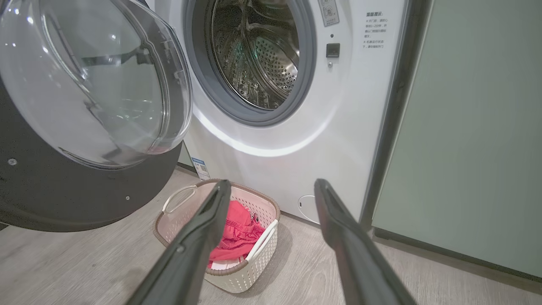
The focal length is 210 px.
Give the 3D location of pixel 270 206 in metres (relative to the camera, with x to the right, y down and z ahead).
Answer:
(-0.003, 0.100, 0.569)

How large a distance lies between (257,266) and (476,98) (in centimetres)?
51.0

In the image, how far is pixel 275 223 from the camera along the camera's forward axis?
48.7cm

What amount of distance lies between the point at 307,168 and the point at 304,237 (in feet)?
0.799

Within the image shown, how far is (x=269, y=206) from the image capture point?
571mm

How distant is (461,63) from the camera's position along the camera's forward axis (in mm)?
285

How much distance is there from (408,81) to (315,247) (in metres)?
0.476

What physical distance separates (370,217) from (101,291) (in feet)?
2.578

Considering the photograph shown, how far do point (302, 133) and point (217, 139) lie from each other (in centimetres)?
28.6

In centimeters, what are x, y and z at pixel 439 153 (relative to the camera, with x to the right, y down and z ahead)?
(30.5, -2.9, 36.7)

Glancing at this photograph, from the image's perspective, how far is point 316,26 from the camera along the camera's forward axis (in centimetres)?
35.5

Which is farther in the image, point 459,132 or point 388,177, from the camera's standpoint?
point 388,177

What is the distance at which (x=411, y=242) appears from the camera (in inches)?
21.14

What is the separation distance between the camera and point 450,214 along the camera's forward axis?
42.1cm

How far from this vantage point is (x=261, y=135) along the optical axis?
0.568m

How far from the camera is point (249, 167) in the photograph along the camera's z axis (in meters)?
0.643

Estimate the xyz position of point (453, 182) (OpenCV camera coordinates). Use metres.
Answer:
(0.345, 0.024, 0.383)

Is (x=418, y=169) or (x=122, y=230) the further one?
(x=122, y=230)

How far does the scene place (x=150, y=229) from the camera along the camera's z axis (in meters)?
0.728

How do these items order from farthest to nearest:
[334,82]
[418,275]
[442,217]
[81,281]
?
[81,281]
[418,275]
[442,217]
[334,82]

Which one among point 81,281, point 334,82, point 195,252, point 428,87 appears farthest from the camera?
point 81,281

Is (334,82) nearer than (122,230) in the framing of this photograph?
Yes

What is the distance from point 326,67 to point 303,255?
48.6cm
